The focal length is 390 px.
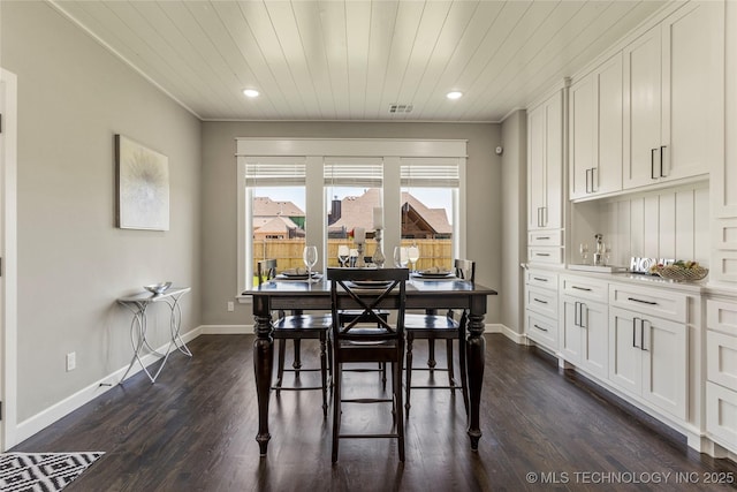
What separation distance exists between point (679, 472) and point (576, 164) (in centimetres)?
250

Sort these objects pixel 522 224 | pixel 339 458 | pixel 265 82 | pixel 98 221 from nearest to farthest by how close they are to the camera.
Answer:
pixel 339 458 < pixel 98 221 < pixel 265 82 < pixel 522 224

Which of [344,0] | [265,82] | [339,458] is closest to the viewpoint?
[339,458]

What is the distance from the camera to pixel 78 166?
2.71 meters

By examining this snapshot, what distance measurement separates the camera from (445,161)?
16.3 feet

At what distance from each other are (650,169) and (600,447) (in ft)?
6.01

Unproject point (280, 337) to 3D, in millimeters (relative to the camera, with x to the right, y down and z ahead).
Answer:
(-575, 594, 2539)

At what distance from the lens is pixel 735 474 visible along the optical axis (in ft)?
6.39

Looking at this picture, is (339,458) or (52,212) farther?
(52,212)

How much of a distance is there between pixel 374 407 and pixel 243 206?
10.4ft

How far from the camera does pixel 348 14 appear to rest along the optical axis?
8.54ft

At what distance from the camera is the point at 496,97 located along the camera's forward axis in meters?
4.14

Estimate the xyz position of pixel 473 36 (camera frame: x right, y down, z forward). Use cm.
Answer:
(78, -155, 288)

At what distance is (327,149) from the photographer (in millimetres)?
4914

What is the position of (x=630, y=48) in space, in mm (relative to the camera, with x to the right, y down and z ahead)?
(1923, -1445, 2854)

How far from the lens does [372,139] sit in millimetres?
4930

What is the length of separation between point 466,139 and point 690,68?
272 centimetres

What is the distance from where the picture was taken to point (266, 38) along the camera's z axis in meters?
2.90

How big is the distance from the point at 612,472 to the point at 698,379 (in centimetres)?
76

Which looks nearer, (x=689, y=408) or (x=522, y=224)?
(x=689, y=408)

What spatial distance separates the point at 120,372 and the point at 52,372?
29.1 inches

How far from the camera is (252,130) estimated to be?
4891 millimetres
